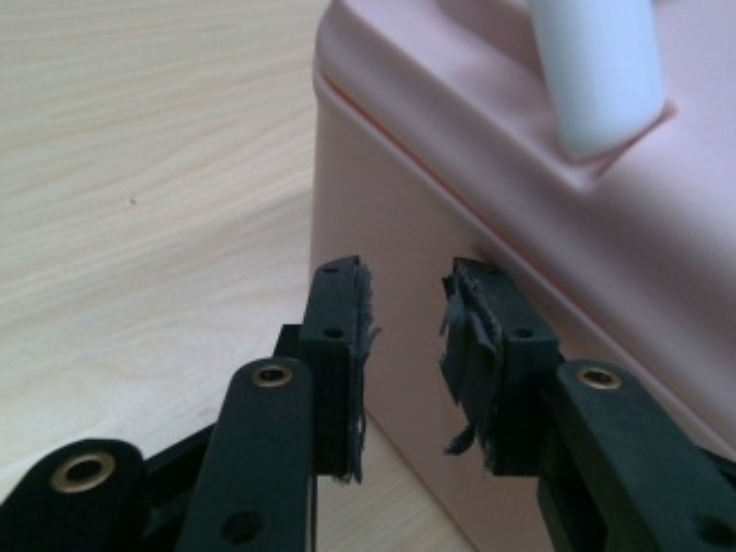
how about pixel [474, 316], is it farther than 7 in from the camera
No
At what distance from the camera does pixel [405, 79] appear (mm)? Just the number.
97
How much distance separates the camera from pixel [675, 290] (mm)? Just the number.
78
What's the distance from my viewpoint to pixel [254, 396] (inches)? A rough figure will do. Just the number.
3
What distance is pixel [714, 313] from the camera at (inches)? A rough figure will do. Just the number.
3
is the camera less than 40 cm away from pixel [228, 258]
Yes
